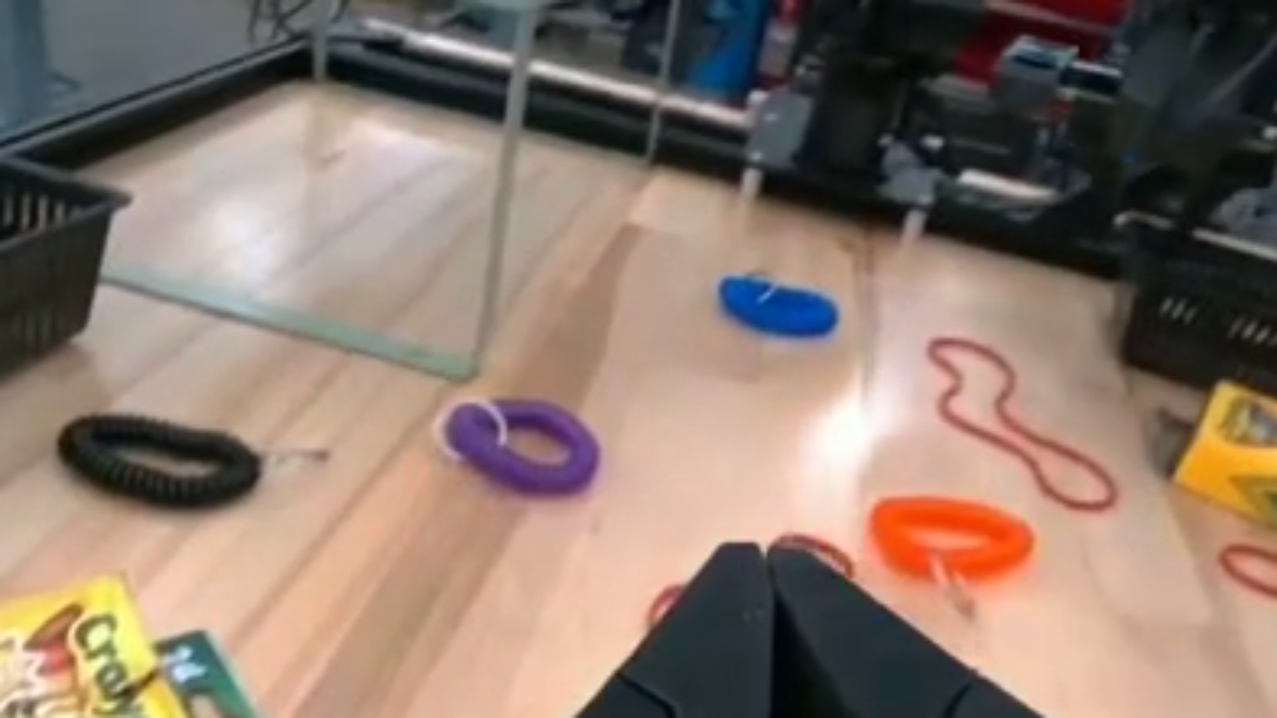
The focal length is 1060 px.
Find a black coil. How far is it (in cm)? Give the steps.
Pixel: (95, 443)
Opposite edges: (60, 443), (258, 483)
Span in the image = √((258 − 60)² + (483 − 443)²) = 202 px
Actual span ≈ 6.0 cm
Depth = focal length × actual span ÷ span in the image = 1060 × 6.0 ÷ 202 = 31.5 cm
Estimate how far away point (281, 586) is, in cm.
29.6
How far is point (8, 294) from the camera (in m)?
0.328
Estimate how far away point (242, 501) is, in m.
0.322
